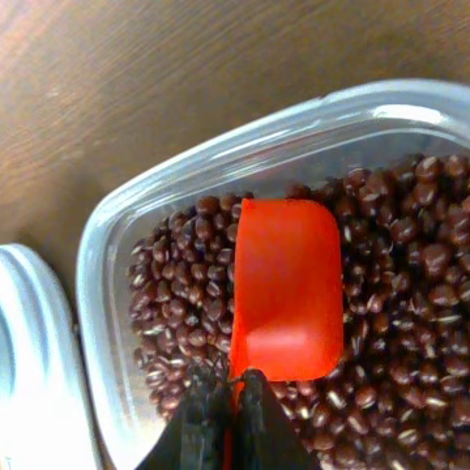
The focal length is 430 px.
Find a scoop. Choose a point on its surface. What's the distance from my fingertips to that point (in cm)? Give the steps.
Where the fingertips would meet: pixel (236, 389), depth ≈ 9.5 cm
Scoop: pixel (286, 344), depth ≈ 10.6 cm
Forward = object depth - fingertip depth = 10.6 - 9.5 = 1.1 cm
Right of the fingertips ≈ 1.2 cm
Down from the fingertips ≈ -0.7 cm
Distance = √(forward² + right² + down²) = √(1.1² + 1.2² + (-0.7)²) = 1.8 cm
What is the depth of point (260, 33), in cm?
19.6
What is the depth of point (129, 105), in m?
0.261
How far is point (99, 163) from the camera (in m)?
0.286
